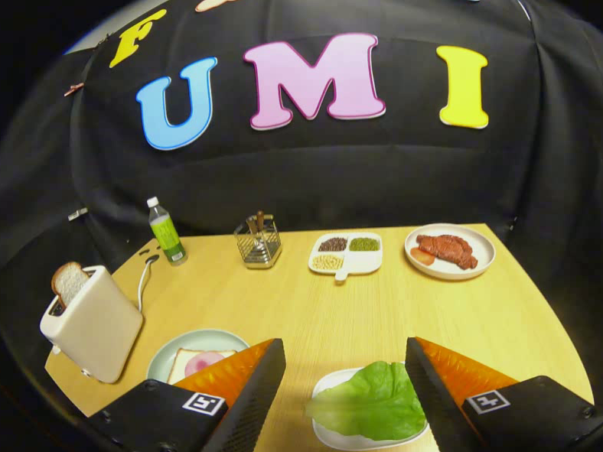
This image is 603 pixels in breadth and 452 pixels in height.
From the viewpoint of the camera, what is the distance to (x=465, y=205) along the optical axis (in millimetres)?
644

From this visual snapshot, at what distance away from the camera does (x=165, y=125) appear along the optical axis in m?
0.670

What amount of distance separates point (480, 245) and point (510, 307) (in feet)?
0.671

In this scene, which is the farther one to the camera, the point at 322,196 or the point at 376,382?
the point at 322,196

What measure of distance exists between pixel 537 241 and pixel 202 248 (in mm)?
1134

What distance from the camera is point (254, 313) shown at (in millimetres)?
424

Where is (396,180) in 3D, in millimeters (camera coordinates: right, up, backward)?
(258, 148, -648)

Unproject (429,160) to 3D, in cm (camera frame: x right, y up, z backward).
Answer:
(34.2, 21.6, -60.4)

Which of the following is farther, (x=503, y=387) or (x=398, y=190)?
(x=398, y=190)

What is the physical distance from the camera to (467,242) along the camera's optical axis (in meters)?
0.452

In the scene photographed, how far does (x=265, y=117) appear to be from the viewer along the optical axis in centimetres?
62.0

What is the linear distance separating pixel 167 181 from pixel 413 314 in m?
0.844

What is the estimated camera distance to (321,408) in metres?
0.208

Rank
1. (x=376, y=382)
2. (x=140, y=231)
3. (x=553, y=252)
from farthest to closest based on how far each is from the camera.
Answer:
(x=140, y=231)
(x=553, y=252)
(x=376, y=382)

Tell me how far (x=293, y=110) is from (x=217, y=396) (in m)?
0.677

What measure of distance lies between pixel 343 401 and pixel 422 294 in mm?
259

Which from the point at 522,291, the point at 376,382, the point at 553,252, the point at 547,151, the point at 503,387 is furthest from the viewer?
the point at 553,252

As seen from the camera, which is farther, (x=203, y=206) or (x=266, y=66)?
(x=203, y=206)

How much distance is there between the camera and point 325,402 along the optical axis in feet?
0.706

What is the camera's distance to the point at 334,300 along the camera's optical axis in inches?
16.52

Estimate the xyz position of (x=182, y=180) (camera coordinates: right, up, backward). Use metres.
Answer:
(-0.402, 0.174, -0.760)

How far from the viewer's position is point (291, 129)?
629 mm

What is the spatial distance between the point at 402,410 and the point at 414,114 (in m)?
0.707
